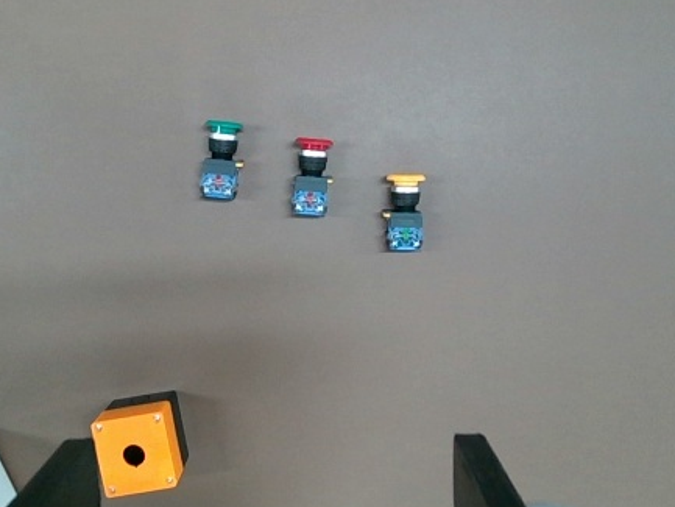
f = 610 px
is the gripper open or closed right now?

it's open

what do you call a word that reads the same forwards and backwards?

a palindrome

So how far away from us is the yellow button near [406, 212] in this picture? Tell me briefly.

Depth: 0.609 metres.

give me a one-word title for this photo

buttons

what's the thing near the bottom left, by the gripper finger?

it's an orange and black box with a round hole in its front.

